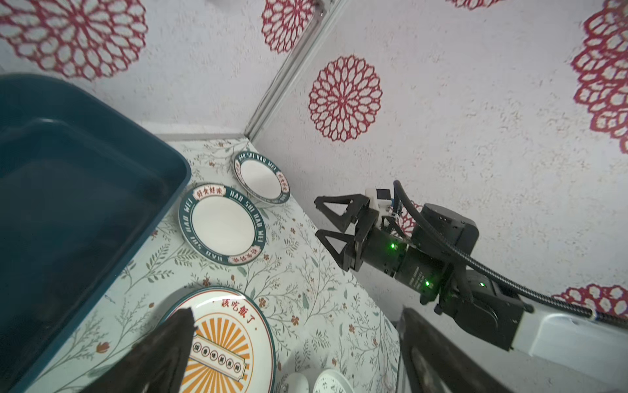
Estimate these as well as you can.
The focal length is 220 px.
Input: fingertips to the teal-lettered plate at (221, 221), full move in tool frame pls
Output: Go 0.147m left, 0.159m down and 0.318m forward.
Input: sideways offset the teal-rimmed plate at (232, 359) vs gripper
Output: About 0.087m left.
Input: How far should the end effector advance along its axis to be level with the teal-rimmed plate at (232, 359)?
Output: Something like 0.121m.
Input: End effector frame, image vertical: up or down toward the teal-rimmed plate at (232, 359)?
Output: Down, in the camera frame.
